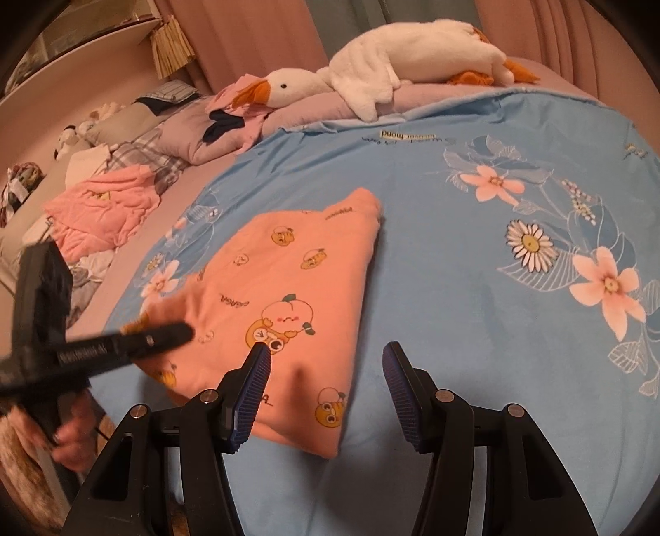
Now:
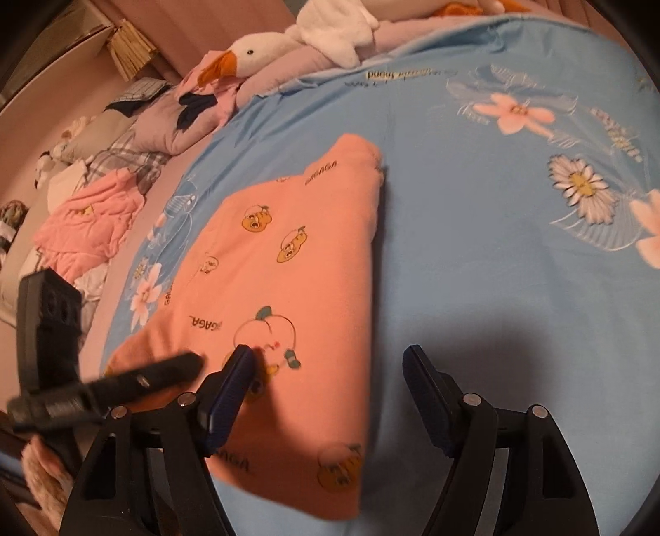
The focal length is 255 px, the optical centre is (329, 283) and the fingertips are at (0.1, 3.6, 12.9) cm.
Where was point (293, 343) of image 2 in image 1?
[310, 318]
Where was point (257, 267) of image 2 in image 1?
[282, 268]
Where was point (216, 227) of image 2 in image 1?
[249, 234]
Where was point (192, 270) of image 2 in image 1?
[225, 260]
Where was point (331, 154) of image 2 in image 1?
[348, 201]
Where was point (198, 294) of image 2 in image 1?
[229, 278]
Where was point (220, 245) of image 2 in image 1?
[251, 247]
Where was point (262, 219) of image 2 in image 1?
[287, 237]
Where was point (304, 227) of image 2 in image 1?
[323, 249]
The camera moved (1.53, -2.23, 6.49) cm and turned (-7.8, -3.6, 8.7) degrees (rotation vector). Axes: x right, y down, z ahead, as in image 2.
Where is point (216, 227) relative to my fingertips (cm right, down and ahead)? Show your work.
In image 1: (249, 234)
Lens distortion: too large to triangulate
Depth: about 19.9 cm
Right of the camera: about -9.6 cm
Down from the camera: about -4.8 cm
From the fingertips = (right, down, depth) - fingertips = (-9.6, -4.8, 19.9) - (0.1, 3.6, 12.9) = (-9.7, -8.4, 7.0) cm
If I closed now, would that point be between the fingertips? no
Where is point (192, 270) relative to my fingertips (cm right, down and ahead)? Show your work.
In image 1: (225, 260)
Lens distortion: too large to triangulate
Depth: about 18.1 cm
Right of the camera: about -10.8 cm
Down from the camera: about -1.1 cm
From the fingertips = (right, down, depth) - fingertips = (-10.8, -1.1, 18.1) - (0.1, 3.6, 12.9) = (-10.9, -4.7, 5.2) cm
If I closed now, would that point be between the fingertips? no
